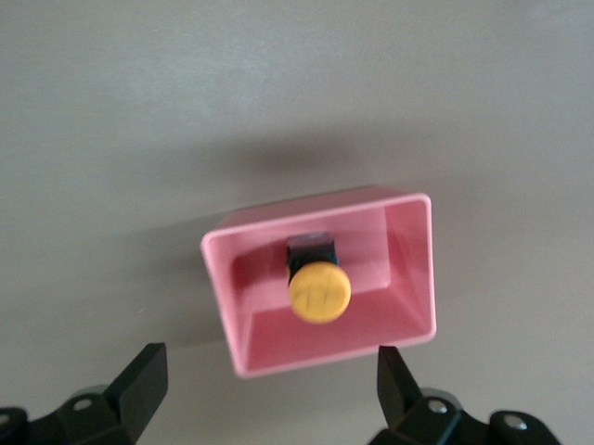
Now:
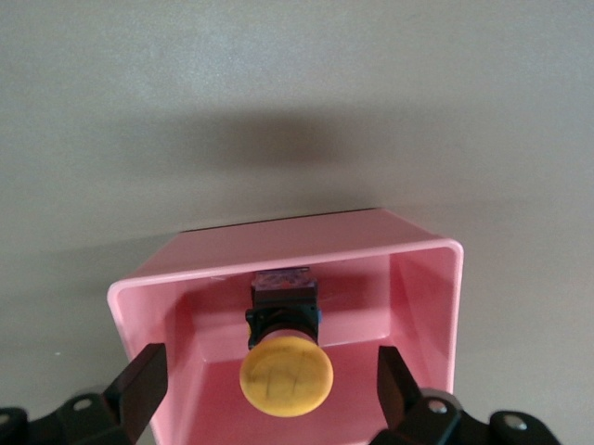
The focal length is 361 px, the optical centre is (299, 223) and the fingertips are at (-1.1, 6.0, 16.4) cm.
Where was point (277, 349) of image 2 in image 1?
[313, 271]
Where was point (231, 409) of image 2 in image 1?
[275, 337]
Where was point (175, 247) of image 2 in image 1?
[235, 216]
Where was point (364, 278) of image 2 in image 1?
[367, 236]
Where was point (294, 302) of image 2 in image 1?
[319, 250]
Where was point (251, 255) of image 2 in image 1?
[290, 214]
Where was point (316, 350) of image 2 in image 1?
[339, 270]
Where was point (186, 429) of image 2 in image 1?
[246, 349]
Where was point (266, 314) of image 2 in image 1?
[300, 260]
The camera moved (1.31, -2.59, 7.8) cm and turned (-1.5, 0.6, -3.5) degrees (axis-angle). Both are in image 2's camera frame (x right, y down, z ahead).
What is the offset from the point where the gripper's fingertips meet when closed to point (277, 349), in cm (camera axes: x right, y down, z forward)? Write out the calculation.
Same point in image 1: (313, 271)
Lens distortion: small
Without the rotation = (313, 271) rotated by (1.5, -0.6, 3.5) degrees = (307, 262)
Shift in y = 262 - 349 = -87 px
Pixels from centre = 262 - 223 = 39 px
Depth = (focal length × move down - pixels from centre × move ahead) / shift = (361 × (-2.59) - 39 × 7.8) / (-87) = (-934.99 - 304.2) / (-87) = -1239.19 / (-87) = 14.2 cm
Right of the camera = (x - centre x) × depth / focal length = (277 - 299) × 14.2 / 361 = -0.9 cm
Down from the camera = (y - centre y) × depth / focal length = (349 - 223) × 14.2 / 361 = 5.0 cm
Offset = (right, down, depth) - fingertips = (-0.9, 5.0, 14.2) - (-1.1, 6.0, 16.4) = (0.2, -1.0, -2.2) cm
Would closing now pinch that exact spot? maybe
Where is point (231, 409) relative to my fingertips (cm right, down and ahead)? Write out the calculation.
Same point in image 1: (275, 337)
Lens distortion: small
Without the rotation = (275, 337) rotated by (1.5, -0.6, 3.5) degrees = (265, 325)
Shift in y = 325 - 409 = -84 px
Pixels from centre = 325 - 223 = 102 px
Depth = (focal length × move down - pixels from centre × move ahead) / shift = (361 × (-2.59) - 102 × 7.8) / (-84) = (-934.99 - 795.6) / (-84) = -1730.59 / (-84) = 20.6 cm
Right of the camera = (x - centre x) × depth / focal length = (231 - 299) × 20.6 / 361 = -3.9 cm
Down from the camera = (y - centre y) × depth / focal length = (409 - 223) × 20.6 / 361 = 10.6 cm
Offset = (right, down, depth) - fingertips = (-3.9, 10.6, 20.6) - (-1.1, 6.0, 16.4) = (-2.8, 4.6, 4.2) cm
Would closing now pinch that exact spot? no
